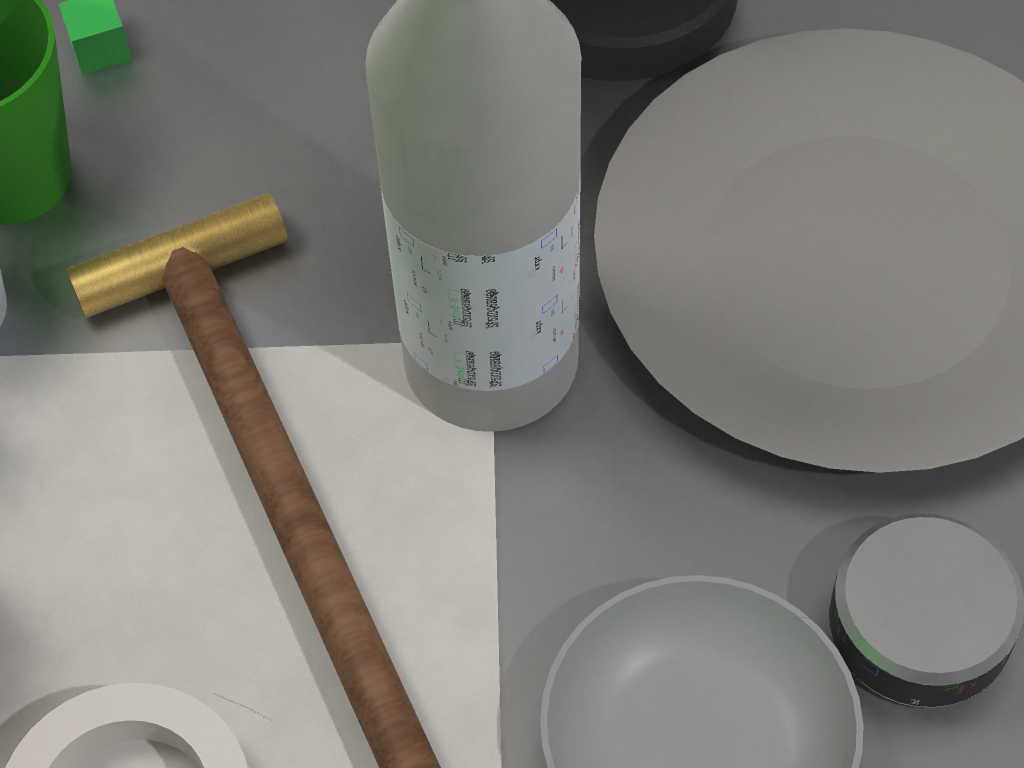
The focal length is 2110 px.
(1) The spot at pixel (x=960, y=563) or the spot at pixel (x=100, y=123), which one's closer?
Solution: the spot at pixel (x=960, y=563)
(2) Not the pixel distance, the real one: how far is the can seen at (x=926, y=610) from the block seen at (x=95, y=33) (centimetres)?
Solution: approx. 53.7 cm
(3) So how far away from us is the can seen at (x=926, y=610) in this picture (centimetres)?
Solution: approx. 94.6 cm
(4) The hammer seen at (x=266, y=449) to the plate seen at (x=829, y=248), how far (centimetres)?
Solution: approx. 30.8 cm
(5) Given 200 cm, is the hammer seen at (x=266, y=449) nearer the camera than that? Reply YES or NO.
Solution: YES
(6) What's the straight distance from the spot at pixel (x=864, y=417) over to the spot at pixel (x=839, y=218) (centimetres)?
Solution: approx. 12.2 cm
